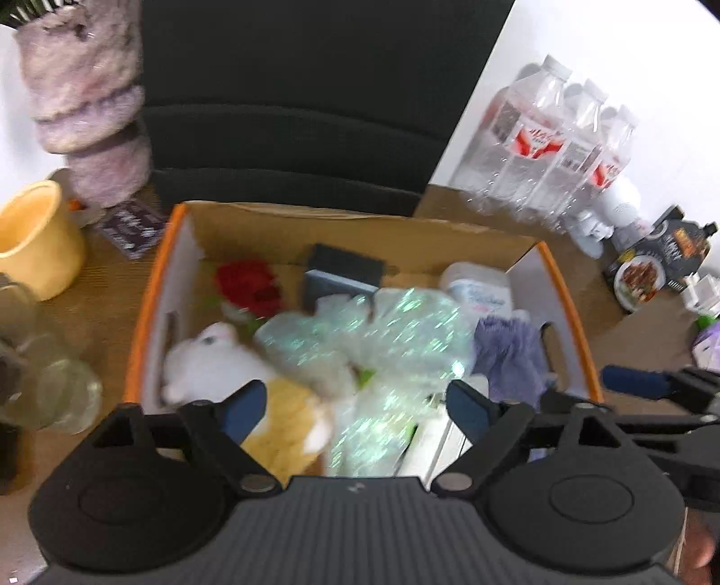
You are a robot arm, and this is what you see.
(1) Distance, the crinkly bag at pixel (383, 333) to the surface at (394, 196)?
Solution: Roughly 5.7 in.
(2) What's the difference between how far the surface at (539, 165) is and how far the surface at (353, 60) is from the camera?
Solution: Roughly 5.7 in.
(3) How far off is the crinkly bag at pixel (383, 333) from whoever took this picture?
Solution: Roughly 8.0 in.
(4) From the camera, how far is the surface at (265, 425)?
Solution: Roughly 6.7 in.
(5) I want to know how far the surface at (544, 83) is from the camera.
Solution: Roughly 10.0 in.
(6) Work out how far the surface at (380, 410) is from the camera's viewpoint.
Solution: Roughly 7.5 in.
